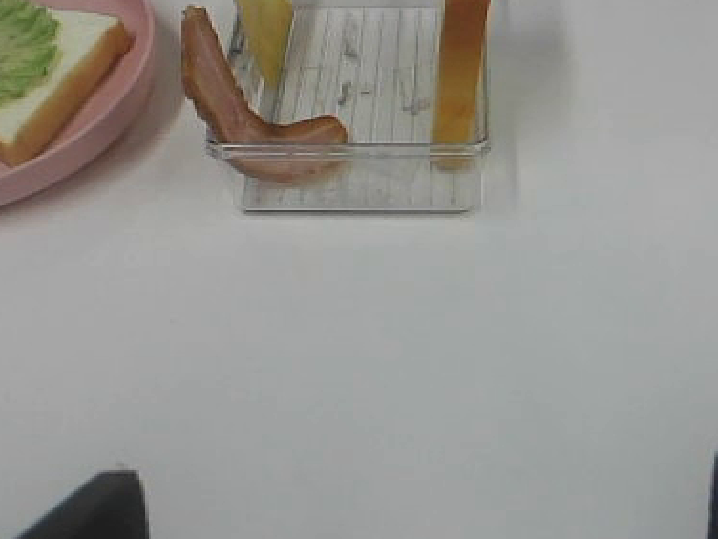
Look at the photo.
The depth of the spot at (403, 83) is 54.0 centimeters.
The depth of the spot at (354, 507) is 37.8 centimeters.
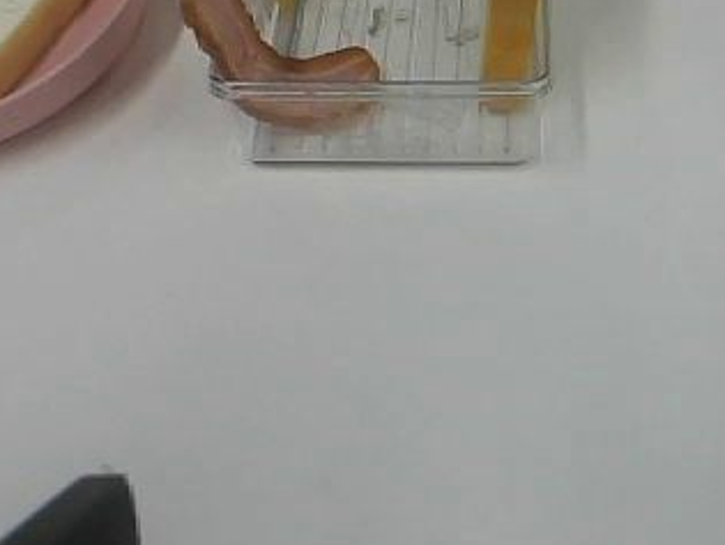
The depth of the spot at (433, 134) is 46.9 centimeters.
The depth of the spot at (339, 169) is 47.9 centimeters.
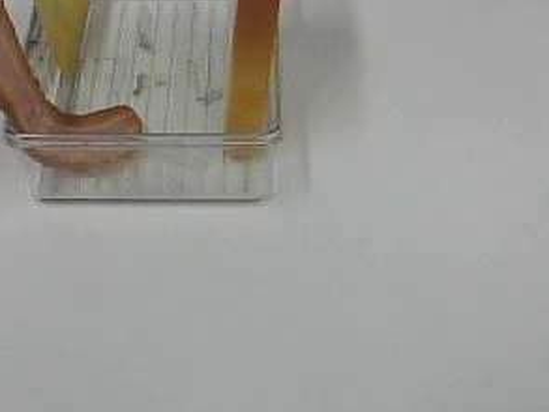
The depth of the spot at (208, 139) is 45.1 centimeters.
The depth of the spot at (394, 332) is 42.4 centimeters.
